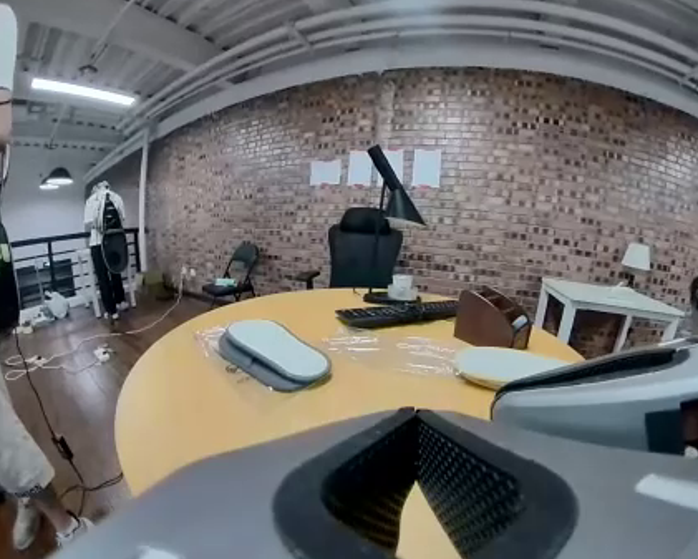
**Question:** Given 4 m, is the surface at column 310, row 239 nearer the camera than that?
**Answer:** Yep

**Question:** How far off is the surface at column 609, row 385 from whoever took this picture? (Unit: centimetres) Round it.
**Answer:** 5 cm

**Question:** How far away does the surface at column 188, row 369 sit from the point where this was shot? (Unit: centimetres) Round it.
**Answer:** 42 cm

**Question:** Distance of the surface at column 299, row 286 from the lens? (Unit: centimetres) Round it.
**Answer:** 248 cm

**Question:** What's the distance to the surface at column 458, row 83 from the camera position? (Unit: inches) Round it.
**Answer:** 61 in

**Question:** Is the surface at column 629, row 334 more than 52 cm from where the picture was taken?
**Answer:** Yep

